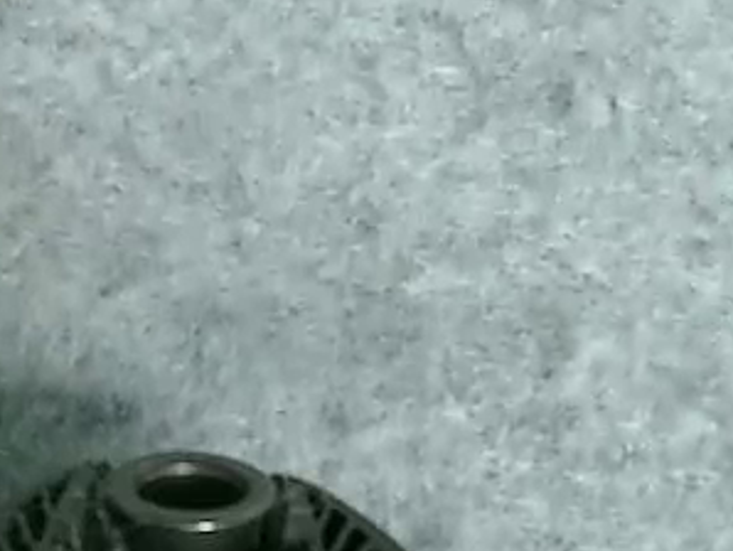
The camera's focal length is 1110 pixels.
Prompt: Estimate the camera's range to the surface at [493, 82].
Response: 213 mm

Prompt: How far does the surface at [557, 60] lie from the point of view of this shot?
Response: 218 mm

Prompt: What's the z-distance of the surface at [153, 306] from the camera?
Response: 179 mm

